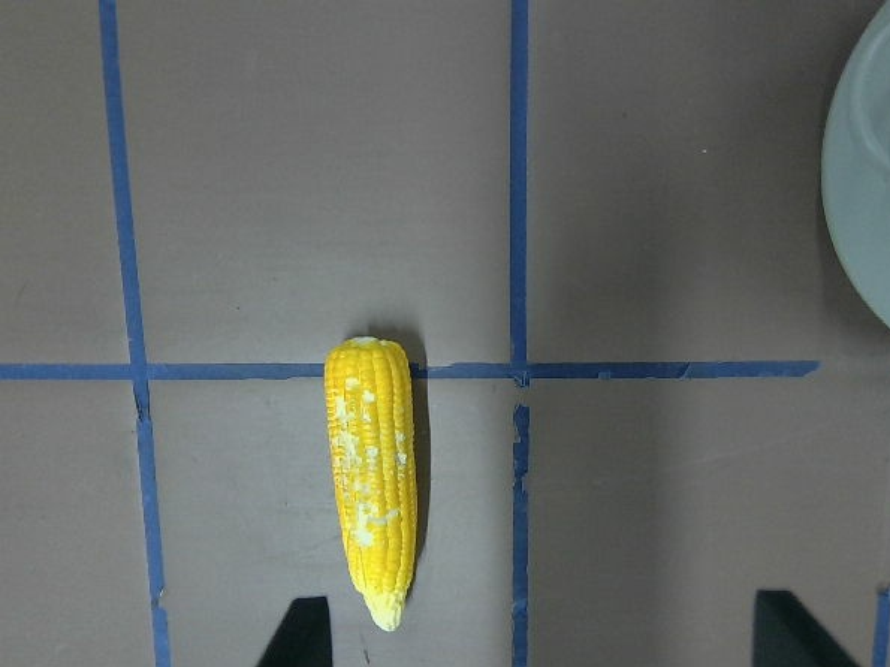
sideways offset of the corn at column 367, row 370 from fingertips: 7.9 centimetres left.
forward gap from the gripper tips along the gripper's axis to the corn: 23.0 centimetres.
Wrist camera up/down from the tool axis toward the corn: Up.
